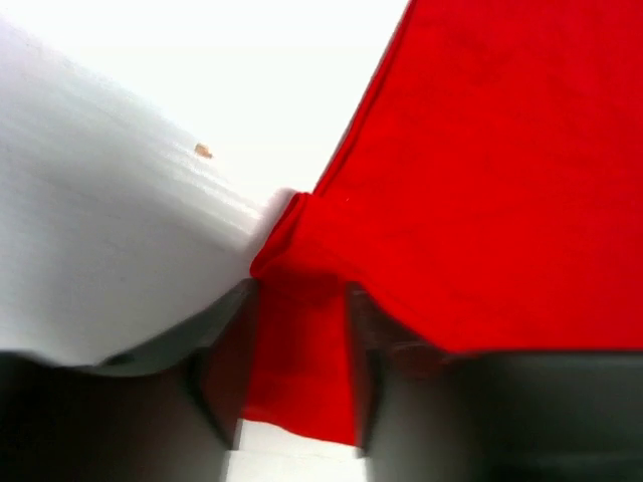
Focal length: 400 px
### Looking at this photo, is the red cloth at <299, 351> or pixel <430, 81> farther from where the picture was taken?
red cloth at <299, 351>

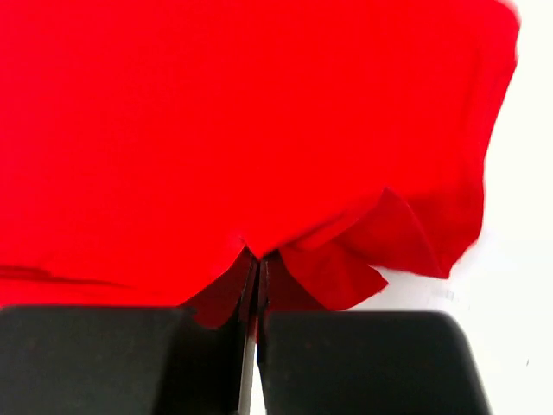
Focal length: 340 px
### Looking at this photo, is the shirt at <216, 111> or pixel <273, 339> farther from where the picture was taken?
shirt at <216, 111>

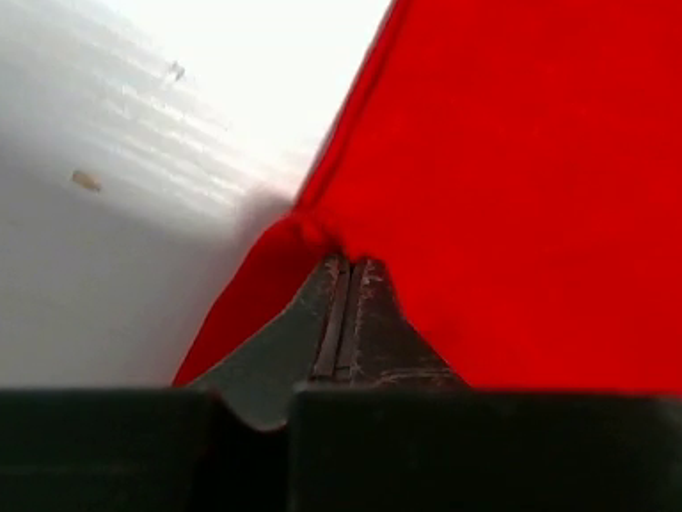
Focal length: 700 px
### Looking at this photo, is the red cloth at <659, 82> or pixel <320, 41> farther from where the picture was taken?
red cloth at <659, 82>

